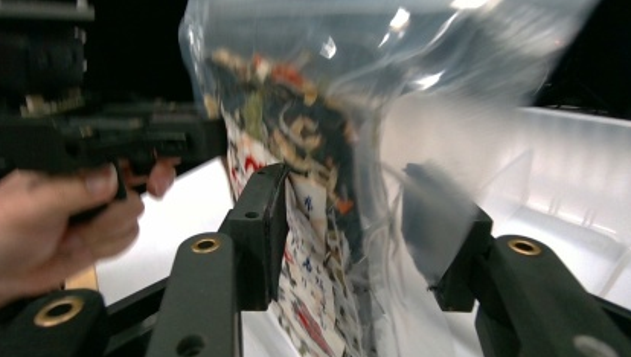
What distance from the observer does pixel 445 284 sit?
8.4cm

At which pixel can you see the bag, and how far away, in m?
[299,112], 0.120 m

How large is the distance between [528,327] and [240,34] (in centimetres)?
14.8

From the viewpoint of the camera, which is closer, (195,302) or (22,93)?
(195,302)

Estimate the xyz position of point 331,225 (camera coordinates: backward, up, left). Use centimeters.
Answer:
(-12.4, -1.7, -0.6)

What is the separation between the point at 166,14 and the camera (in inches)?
41.50

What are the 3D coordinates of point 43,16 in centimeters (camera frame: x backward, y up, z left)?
(-18.6, 9.1, 15.3)

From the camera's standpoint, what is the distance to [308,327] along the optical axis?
0.584 feet

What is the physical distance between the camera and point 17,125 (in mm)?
151

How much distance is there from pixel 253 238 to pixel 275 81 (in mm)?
66

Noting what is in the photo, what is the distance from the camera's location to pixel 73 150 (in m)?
0.16

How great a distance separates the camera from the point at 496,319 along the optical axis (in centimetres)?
6.9

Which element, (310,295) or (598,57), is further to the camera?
(598,57)

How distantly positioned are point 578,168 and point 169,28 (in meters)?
1.16

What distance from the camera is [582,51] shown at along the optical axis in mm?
1586

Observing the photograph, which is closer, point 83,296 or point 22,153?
point 83,296

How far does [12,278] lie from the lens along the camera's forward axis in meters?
0.18

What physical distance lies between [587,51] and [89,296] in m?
2.09
